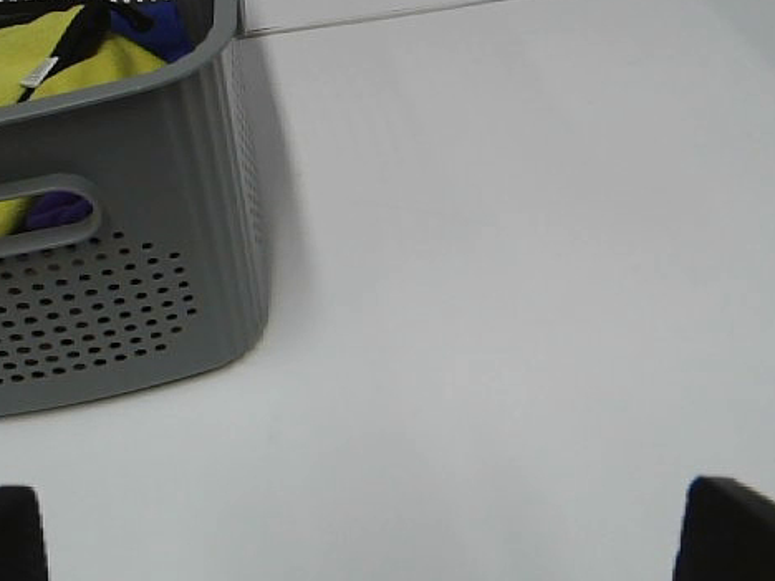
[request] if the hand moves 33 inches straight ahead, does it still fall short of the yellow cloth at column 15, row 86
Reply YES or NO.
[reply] NO.
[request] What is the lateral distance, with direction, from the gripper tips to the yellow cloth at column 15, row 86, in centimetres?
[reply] 18.5 centimetres left.
